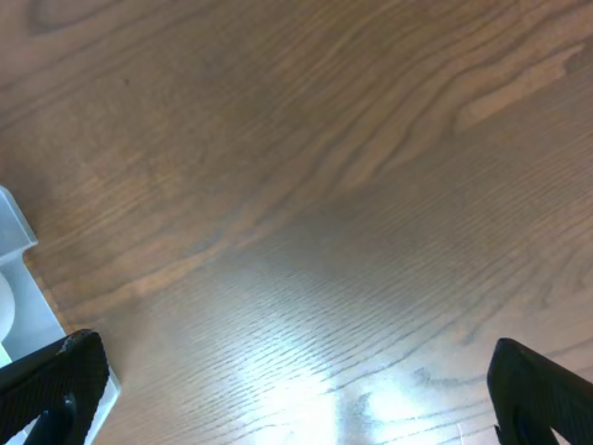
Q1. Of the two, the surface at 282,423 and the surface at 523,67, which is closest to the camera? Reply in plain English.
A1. Looks like the surface at 523,67.

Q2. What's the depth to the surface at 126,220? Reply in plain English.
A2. 36.4 cm from the camera.

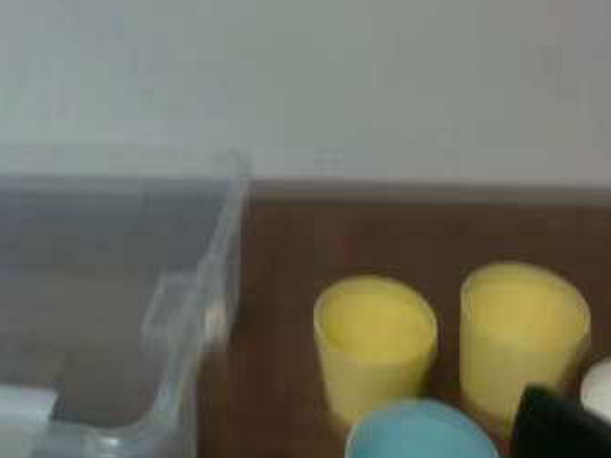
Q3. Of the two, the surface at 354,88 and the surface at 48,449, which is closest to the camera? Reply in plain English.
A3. Looks like the surface at 48,449.

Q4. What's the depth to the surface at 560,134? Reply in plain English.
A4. 62.3 cm from the camera.

